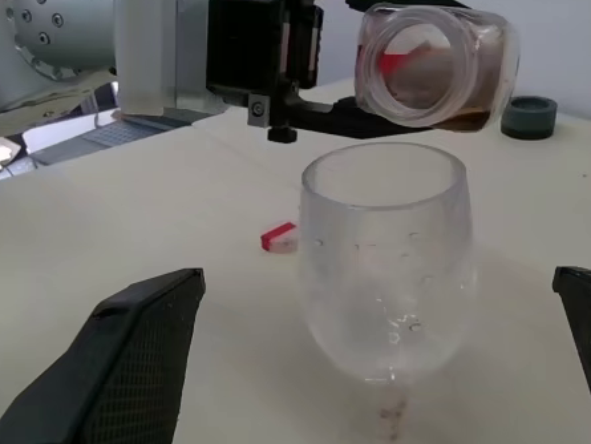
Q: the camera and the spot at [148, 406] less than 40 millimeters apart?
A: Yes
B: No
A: B
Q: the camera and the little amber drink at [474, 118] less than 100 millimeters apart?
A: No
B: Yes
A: A
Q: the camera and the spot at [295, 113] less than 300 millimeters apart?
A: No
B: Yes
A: B
